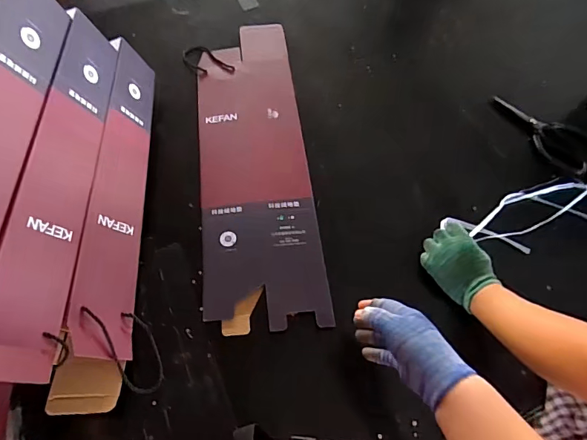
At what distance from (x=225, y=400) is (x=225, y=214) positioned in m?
0.291

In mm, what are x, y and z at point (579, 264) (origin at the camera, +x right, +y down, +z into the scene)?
(427, 67, 663)

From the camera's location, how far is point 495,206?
2.362ft

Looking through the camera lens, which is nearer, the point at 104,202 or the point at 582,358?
the point at 582,358

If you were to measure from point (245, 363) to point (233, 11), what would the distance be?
0.750 m

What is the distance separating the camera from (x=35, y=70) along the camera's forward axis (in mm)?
521

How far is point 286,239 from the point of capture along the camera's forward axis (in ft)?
2.201

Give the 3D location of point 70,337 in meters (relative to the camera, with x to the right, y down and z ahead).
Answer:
(-0.292, 0.154, 0.512)

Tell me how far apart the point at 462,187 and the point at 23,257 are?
68.8 cm

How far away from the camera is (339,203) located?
72.3 cm

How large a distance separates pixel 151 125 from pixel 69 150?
201 mm

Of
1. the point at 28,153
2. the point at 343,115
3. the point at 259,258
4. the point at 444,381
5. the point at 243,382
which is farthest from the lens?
the point at 343,115

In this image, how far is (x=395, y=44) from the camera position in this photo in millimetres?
911

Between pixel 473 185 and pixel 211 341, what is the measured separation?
1.694 ft

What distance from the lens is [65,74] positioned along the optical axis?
0.565m

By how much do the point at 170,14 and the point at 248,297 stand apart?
677 mm

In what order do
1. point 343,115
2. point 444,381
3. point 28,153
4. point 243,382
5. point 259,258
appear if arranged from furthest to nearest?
point 343,115, point 259,258, point 243,382, point 28,153, point 444,381

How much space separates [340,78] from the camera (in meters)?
0.844

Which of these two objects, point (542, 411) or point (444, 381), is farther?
point (542, 411)

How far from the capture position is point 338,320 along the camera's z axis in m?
0.621

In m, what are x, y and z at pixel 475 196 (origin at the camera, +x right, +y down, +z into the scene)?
(0.305, -0.040, 0.735)

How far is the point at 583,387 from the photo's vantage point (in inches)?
17.57
